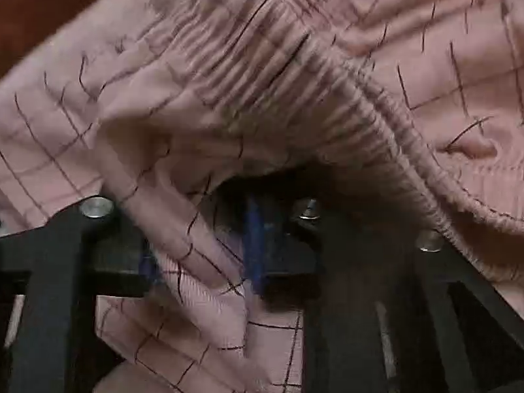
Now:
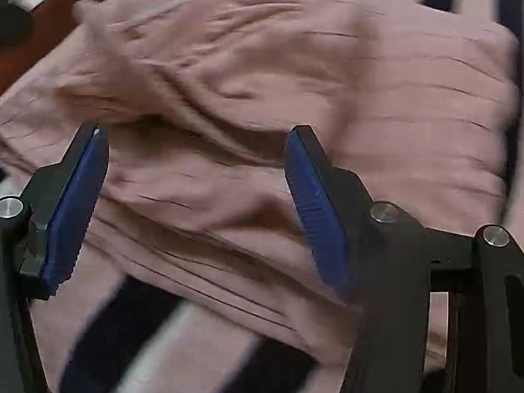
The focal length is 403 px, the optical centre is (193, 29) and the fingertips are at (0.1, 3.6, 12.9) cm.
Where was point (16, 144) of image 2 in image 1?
[10, 189]
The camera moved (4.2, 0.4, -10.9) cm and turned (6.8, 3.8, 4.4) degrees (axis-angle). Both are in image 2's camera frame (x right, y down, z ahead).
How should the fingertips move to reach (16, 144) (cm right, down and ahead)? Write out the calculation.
In image 1: (10, 189)
Lens distortion: significant, but it mostly cancels in the depth
Corrected for the turn = (10, 189) rotated by (-6.8, -3.8, -4.4) degrees = (-20, 270)
Shift in y = 270 - 144 = 126 px
Pixels from centre = 270 - 29 = 241 px
Depth = (focal length * move down - pixels from centre * move ahead) / shift = (403 * 0.4 - 241 * (-10.9)) / 126 = (161.2 - (-2626.9)) / 126 = 2788.1 / 126 = 22.1 cm
Right of the camera: about -10.8 cm
Down from the camera: about 7.0 cm
From the fingertips = (right, down, depth) - fingertips = (-10.8, 7.0, 22.1) - (0.1, 3.6, 12.9) = (-10.9, 3.4, 9.2) cm
Between the fingers? no
